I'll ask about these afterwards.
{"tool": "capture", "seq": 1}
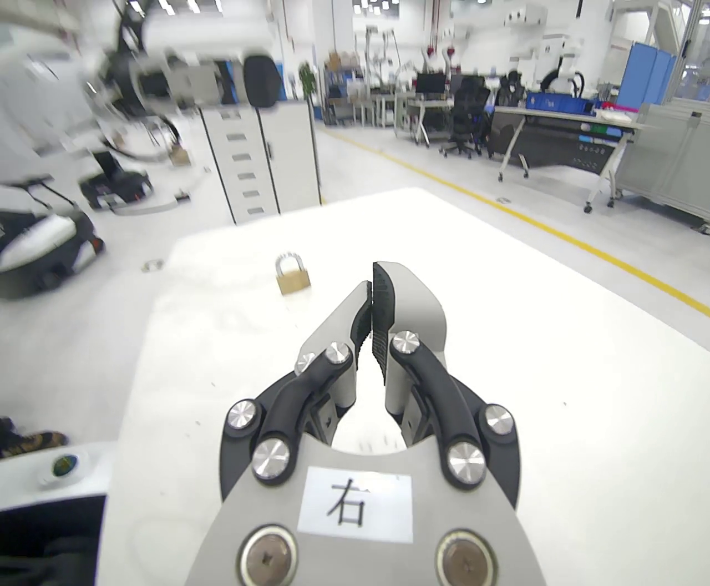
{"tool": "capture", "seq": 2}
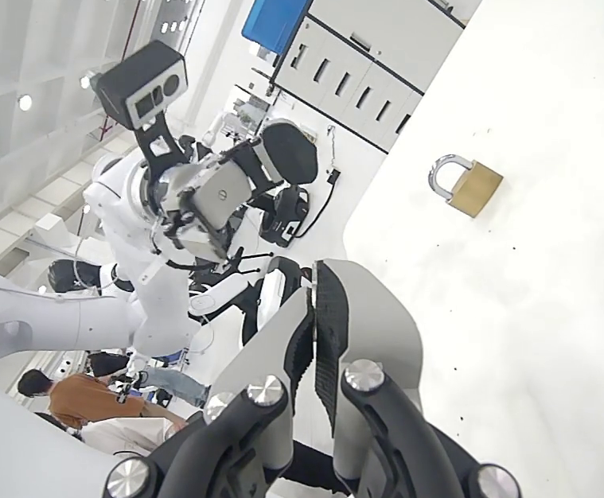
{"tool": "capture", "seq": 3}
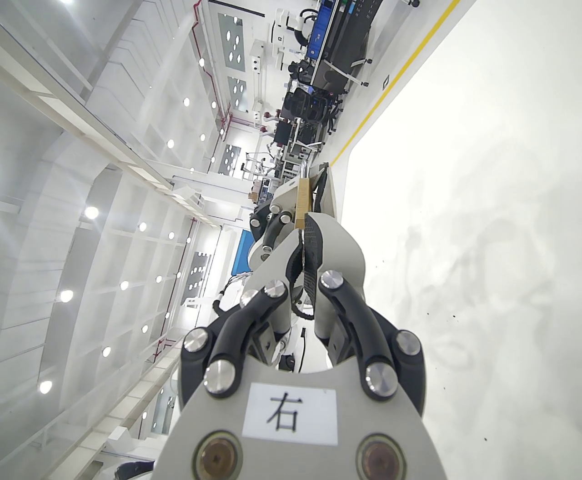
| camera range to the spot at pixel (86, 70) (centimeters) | 246.2 |
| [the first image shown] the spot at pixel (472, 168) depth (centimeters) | 337.0 |
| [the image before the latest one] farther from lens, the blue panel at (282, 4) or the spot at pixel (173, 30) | spot at pixel (173, 30) |
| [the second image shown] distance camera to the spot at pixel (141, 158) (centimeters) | 38.6 |
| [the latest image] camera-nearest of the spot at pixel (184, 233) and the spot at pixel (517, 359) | spot at pixel (517, 359) |
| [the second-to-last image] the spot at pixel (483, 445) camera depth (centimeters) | 24.2 |
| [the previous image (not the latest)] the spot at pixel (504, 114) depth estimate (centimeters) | 38.3 |
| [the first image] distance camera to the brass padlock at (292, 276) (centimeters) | 38.0 |
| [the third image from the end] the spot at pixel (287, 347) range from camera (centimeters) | 30.8 |
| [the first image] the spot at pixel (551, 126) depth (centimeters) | 239.7 |
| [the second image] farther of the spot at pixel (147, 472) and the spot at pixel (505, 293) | spot at pixel (505, 293) |
